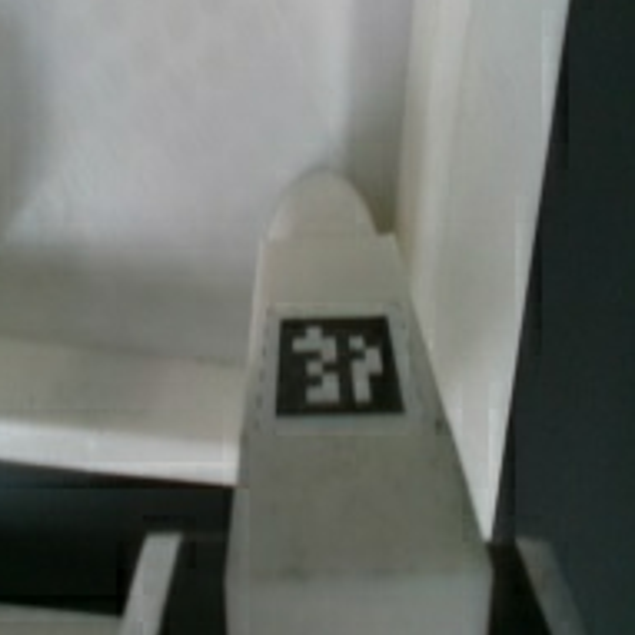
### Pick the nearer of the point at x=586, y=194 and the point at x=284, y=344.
The point at x=284, y=344

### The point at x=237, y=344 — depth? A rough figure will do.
15 cm

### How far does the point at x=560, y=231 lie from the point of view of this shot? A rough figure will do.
15 cm

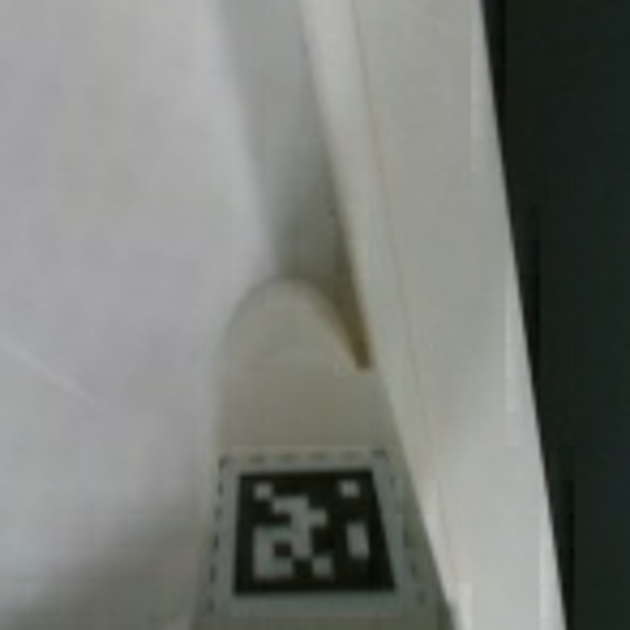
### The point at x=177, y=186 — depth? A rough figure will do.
14 cm

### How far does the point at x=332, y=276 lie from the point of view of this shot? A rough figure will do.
15 cm

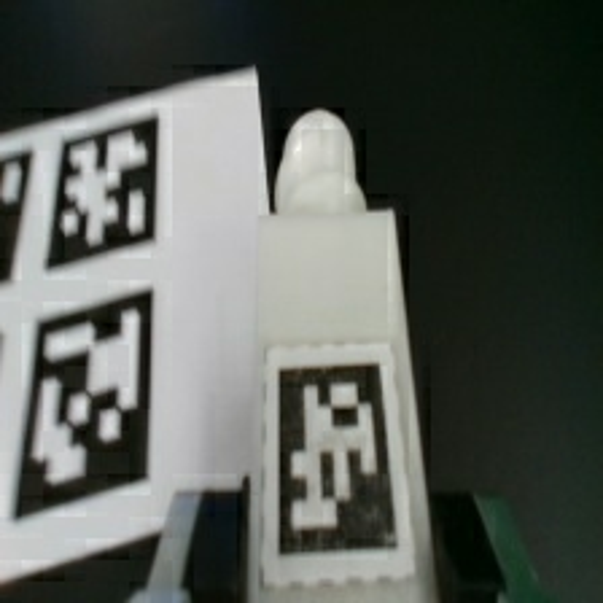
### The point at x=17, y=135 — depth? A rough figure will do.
21 cm

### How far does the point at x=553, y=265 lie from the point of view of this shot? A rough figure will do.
17 cm

